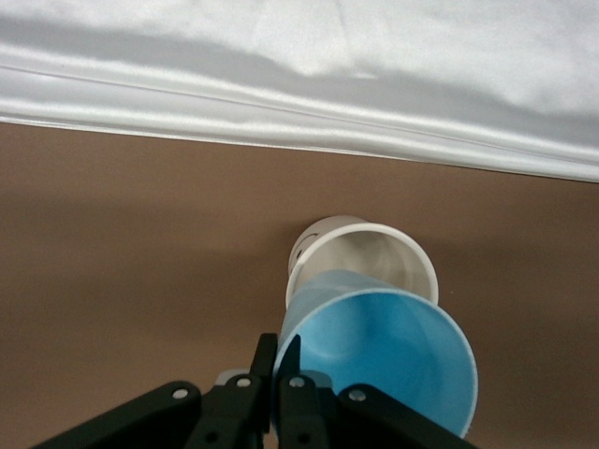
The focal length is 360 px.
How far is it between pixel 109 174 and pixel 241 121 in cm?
11.2

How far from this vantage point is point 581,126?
300 millimetres

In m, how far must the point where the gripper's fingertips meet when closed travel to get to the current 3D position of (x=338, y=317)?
0.055

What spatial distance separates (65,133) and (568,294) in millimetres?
444

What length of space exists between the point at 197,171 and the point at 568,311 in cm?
34.7

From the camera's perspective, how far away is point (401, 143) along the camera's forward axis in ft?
0.954

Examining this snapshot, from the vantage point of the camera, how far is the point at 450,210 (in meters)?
0.305

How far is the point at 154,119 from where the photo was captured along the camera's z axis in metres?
0.275

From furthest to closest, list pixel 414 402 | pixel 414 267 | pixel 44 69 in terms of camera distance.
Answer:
1. pixel 44 69
2. pixel 414 267
3. pixel 414 402

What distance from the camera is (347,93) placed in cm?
28.2

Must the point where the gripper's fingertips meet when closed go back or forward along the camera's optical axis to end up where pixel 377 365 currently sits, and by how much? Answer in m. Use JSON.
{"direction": "forward", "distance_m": 0.028}

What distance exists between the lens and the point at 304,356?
203 millimetres

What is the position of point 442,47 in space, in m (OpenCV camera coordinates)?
(0.110, -0.143, 0.283)

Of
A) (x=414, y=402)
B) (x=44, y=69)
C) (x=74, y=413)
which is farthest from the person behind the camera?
(x=74, y=413)

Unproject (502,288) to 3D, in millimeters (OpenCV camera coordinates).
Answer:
(176, 53, 318)

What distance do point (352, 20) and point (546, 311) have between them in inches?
11.82

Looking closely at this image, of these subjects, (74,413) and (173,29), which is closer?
(173,29)

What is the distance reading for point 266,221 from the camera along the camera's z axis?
0.297m

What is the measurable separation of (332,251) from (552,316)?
0.213 metres

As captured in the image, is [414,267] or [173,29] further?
[173,29]

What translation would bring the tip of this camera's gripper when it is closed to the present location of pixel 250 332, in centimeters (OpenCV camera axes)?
(-3.4, 2.7, 14.6)

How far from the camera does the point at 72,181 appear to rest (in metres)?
0.283

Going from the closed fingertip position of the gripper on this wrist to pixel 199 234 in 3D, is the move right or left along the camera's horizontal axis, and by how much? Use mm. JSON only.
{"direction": "left", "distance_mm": 73}

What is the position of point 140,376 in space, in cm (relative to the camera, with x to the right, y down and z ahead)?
(-13.9, 12.7, 30.9)

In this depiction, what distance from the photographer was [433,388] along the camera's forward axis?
0.158 metres

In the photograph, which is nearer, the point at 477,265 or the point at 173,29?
the point at 173,29

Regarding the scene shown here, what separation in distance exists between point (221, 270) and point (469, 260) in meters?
0.212
